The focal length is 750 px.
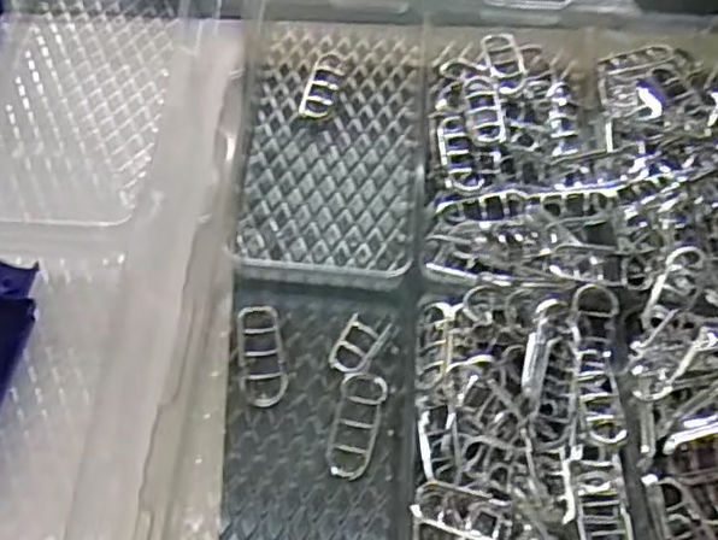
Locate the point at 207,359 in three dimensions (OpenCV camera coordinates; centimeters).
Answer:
(-7.6, 4.5, 37.9)

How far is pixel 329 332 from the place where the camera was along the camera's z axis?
39.3 centimetres

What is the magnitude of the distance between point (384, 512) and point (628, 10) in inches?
14.00

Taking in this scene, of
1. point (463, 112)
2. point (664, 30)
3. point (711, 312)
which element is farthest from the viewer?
point (664, 30)

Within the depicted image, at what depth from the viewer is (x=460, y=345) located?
384 millimetres

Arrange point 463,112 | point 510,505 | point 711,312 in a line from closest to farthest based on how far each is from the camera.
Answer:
point 510,505 < point 711,312 < point 463,112

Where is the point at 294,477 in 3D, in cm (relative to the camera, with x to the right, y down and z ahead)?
(-3.1, 10.0, 36.1)

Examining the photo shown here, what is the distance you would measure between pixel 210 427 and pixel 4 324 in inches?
4.57

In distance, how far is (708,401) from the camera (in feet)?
1.201

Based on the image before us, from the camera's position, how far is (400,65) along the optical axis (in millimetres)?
488

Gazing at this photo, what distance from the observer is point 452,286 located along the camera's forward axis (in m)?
0.405

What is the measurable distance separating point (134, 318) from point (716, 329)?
0.964 ft

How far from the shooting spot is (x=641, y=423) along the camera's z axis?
359 millimetres

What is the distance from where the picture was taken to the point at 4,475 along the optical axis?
1.162 feet

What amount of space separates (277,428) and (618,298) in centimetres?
18.3

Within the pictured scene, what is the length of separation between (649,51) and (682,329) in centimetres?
20.7

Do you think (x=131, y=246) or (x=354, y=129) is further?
(x=354, y=129)

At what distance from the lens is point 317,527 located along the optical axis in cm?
35.1

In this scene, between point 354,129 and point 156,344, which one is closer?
point 156,344

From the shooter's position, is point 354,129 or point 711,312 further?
point 354,129

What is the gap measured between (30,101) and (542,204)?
311 mm

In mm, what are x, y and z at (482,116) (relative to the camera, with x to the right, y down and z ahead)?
(74, -92, 451)

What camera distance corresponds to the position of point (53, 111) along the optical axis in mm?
452
